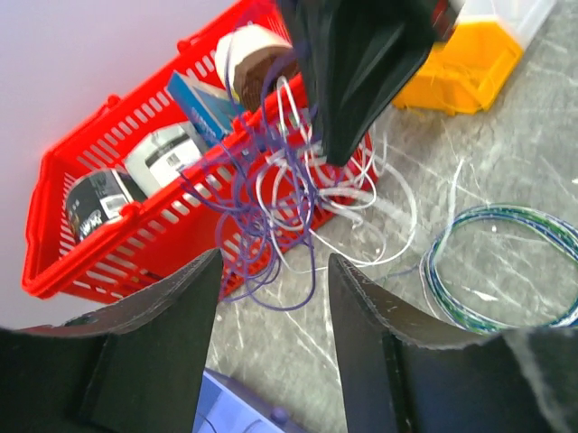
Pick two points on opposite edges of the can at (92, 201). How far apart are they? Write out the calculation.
Real size: about 8.6 cm
Edge pixels: (66, 217), (132, 179)
Size in pixels = sqrt((132 - 66)^2 + (217 - 179)^2) = 76 px
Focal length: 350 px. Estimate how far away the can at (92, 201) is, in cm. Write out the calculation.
Distance from the camera = focal length * real size / size in pixels = 350 * 8.6 / 76 = 39.6 cm
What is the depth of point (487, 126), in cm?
50.8
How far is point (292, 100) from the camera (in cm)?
34.9
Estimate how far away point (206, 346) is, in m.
0.130
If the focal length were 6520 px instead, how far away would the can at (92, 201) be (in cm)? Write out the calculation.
Distance from the camera = focal length * real size / size in pixels = 6520 * 8.6 / 76 = 737.8 cm
